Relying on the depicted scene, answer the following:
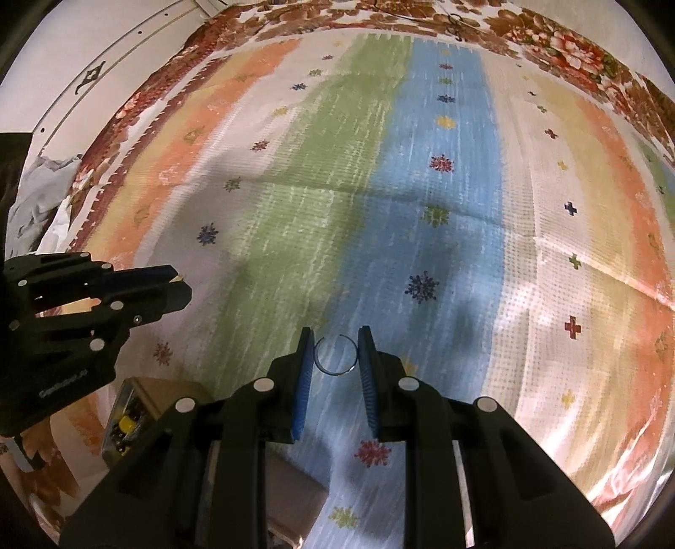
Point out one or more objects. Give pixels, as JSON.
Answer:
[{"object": "thin silver open ring", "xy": [335, 357]}]

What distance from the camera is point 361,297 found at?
179 mm

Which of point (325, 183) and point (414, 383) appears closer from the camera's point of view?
point (414, 383)

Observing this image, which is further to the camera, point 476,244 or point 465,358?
point 476,244

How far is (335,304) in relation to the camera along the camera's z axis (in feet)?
0.59

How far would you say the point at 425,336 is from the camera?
0.16 meters

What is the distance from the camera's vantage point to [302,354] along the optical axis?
9.9 centimetres

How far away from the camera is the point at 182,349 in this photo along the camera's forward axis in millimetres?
185

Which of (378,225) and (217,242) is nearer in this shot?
(378,225)

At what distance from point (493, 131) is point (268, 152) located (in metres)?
0.24

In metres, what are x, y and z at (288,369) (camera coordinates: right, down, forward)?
(-0.018, 0.035, 0.089)

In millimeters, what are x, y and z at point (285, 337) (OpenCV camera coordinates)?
(-37, 45, 179)

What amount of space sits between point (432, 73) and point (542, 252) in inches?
11.17

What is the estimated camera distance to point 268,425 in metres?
0.07

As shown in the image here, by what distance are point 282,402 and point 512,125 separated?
334 mm

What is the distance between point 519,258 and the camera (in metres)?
0.17

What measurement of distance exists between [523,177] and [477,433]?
0.762ft

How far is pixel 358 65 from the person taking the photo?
28.9 cm
